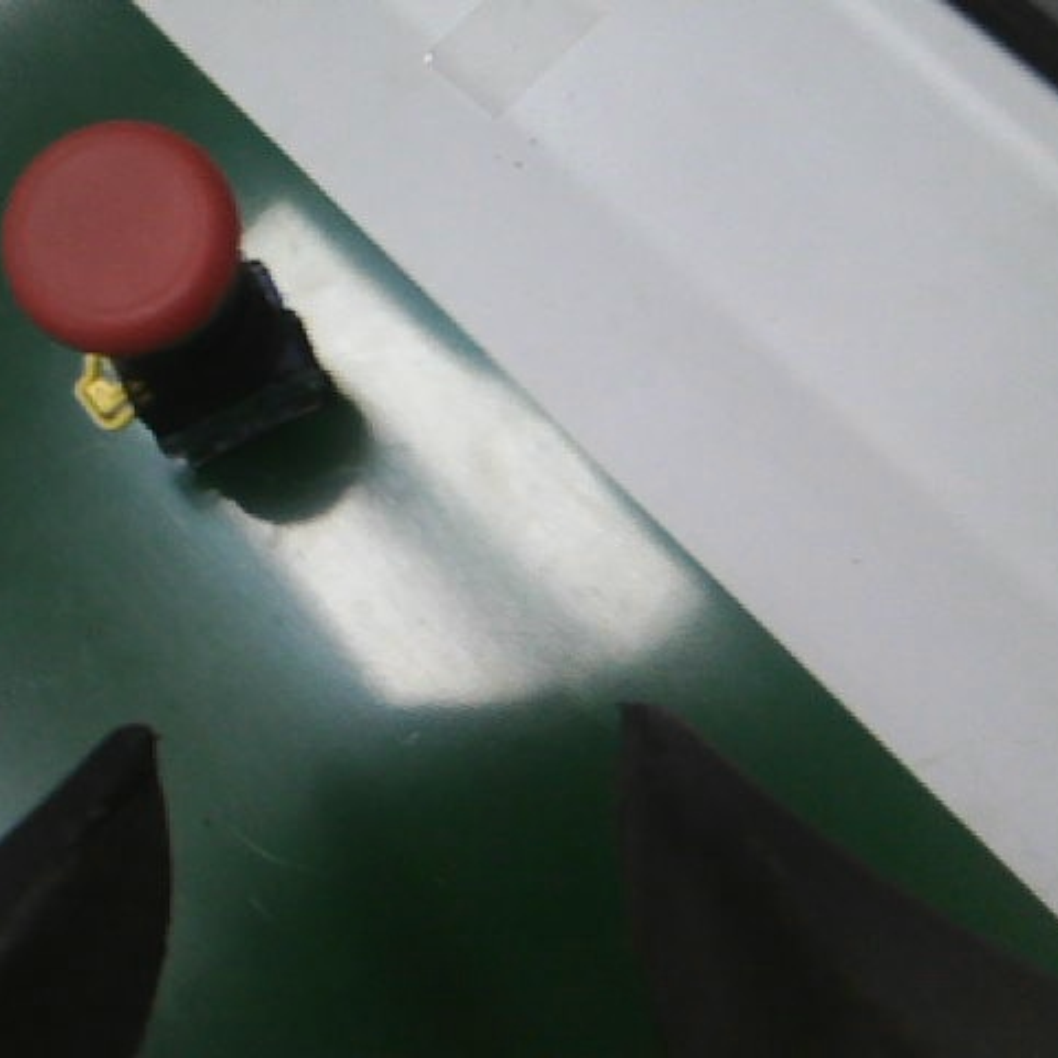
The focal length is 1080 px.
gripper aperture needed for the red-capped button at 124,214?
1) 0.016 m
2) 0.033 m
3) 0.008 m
2
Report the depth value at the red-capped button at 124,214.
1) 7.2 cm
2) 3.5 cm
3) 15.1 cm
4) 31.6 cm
3
